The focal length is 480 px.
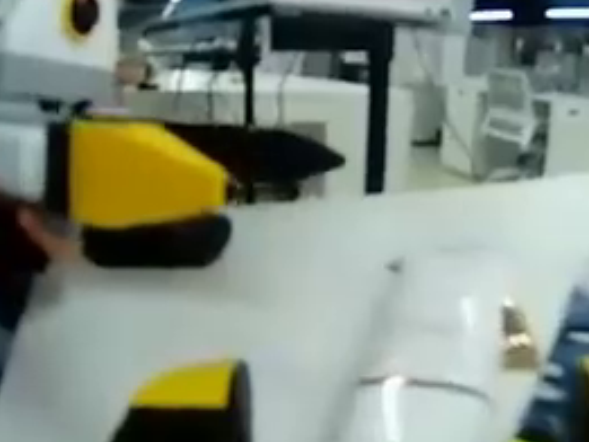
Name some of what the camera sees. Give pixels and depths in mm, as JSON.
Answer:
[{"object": "white tube", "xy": [414, 395], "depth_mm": 119}]

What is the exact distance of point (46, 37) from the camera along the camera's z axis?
175 mm

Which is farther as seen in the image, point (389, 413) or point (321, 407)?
point (321, 407)

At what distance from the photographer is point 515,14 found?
4408 millimetres

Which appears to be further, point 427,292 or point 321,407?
point 427,292

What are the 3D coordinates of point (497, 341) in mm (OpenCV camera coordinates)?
(74, 48, 163)

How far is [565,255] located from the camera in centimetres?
27.9

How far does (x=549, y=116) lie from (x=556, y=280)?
316.9cm

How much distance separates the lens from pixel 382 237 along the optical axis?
1.065 feet

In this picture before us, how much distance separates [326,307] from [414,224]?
0.484ft

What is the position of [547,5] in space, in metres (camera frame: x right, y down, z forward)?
(2.638, -2.318, 4.156)

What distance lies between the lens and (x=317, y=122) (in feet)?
6.256

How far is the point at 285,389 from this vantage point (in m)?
0.172

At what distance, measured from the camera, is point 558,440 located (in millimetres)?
124

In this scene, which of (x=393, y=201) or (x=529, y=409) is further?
(x=393, y=201)

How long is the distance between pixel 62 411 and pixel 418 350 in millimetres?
129

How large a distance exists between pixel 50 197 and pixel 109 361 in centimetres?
8.0

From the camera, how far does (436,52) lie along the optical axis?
3.759 m
